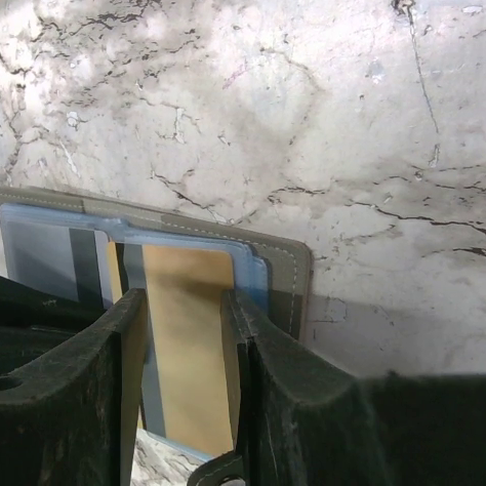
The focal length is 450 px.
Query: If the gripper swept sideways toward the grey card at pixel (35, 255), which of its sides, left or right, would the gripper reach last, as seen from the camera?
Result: left
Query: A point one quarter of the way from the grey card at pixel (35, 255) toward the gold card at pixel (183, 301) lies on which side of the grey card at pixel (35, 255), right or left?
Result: right
